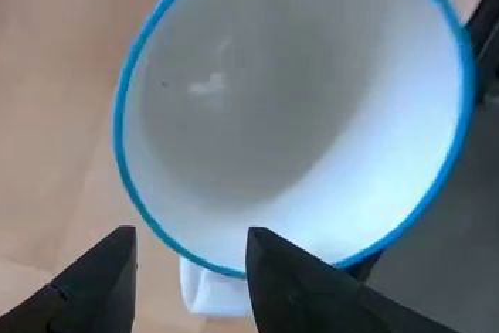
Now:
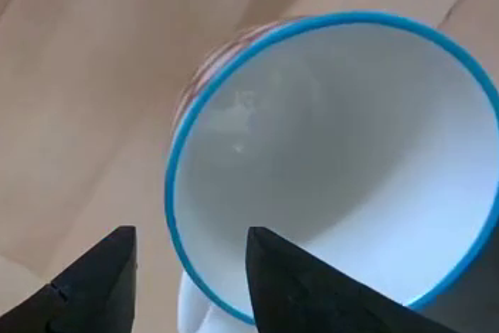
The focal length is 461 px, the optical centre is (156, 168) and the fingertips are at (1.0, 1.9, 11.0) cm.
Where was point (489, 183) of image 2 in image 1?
[449, 104]
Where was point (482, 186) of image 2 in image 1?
[442, 108]
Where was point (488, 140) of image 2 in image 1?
[444, 55]
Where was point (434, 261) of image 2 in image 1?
[405, 195]
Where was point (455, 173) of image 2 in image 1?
[418, 99]
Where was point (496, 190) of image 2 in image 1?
[458, 109]
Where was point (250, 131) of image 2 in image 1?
[219, 88]
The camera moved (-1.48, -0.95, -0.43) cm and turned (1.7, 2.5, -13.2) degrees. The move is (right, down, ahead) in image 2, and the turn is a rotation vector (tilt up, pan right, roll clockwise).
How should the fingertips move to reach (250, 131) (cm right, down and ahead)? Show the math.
Match in image 1: (219, 88)
Lens distortion: small
With the camera's turn undone = (219, 88) rotated by (-1.7, -2.5, 13.2) degrees = (213, 116)
Parallax in x = 213 - 250 = -37 px
Pixels from centre = 213 - 156 = 57 px
Depth = (focal length · move right - pixels from centre · move ahead) / parallax = (461 · (-1.48) - 57 · (-0.43)) / (-37) = (-682.28 - (-24.51)) / (-37) = -657.77 / (-37) = 17.8 cm
Right of the camera = (x - centre x) · depth / focal length = (250 - 156) · 17.8 / 461 = 3.6 cm
Down from the camera = (y - centre y) · depth / focal length = (131 - 168) · 17.8 / 461 = -1.4 cm
From the fingertips = (right, down, depth) - fingertips = (3.6, -1.4, 17.8) - (1.0, 1.9, 11.0) = (2.6, -3.3, 6.8) cm
If I closed now, would that point be between the fingertips? no
